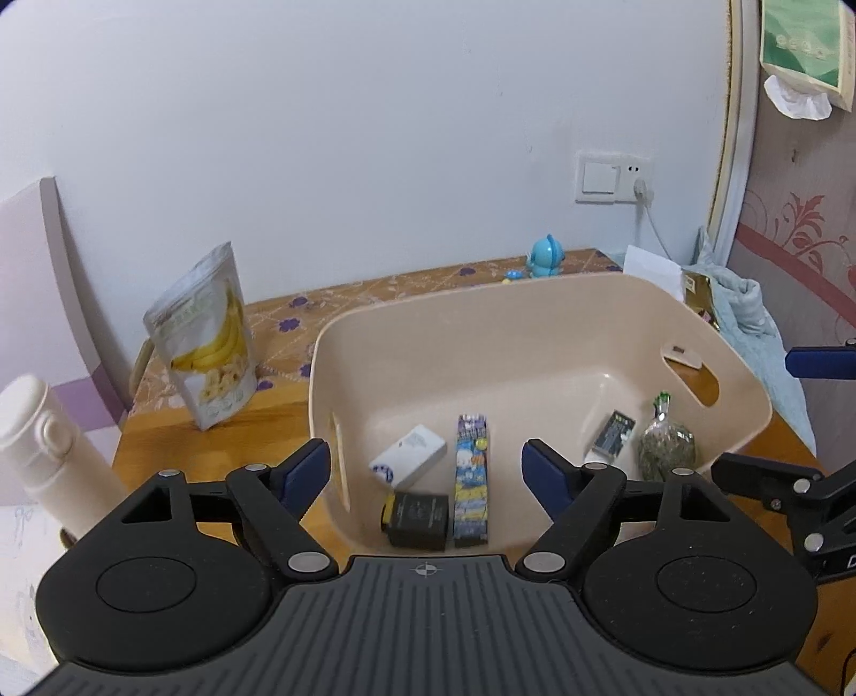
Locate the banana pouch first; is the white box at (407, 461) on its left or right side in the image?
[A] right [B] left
[A]
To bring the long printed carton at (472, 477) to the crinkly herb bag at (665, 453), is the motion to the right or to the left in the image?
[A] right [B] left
[A]
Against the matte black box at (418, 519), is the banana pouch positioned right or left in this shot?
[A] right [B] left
[B]
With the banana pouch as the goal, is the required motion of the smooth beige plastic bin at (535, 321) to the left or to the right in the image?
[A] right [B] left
[B]
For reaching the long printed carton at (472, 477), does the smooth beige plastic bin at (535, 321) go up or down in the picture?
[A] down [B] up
[A]
